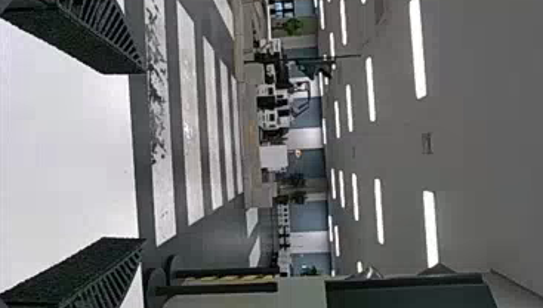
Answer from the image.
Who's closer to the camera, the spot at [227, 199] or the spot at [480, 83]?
The spot at [480, 83].
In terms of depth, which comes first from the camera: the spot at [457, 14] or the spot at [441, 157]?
The spot at [457, 14].
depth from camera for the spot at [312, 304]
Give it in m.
2.36 m.
